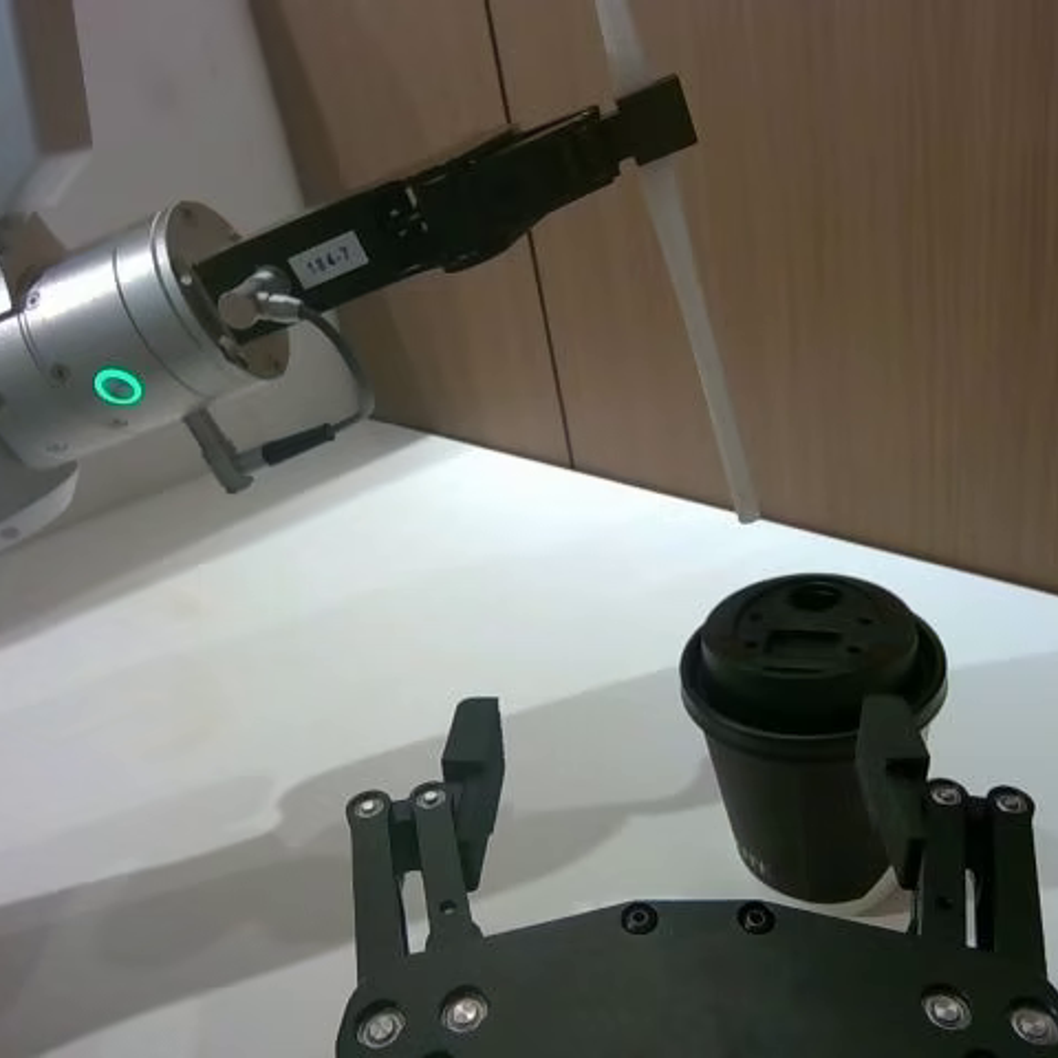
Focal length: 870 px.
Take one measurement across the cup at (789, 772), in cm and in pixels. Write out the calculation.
Physical span ~ 11.2 cm
Edges: (764, 883), (836, 576)
Apparent span = sqrt((836 - 764)**2 + (883 - 576)**2) = 315 px
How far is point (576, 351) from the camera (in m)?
0.683
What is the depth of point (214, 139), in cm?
81.6
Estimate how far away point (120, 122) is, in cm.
76.0
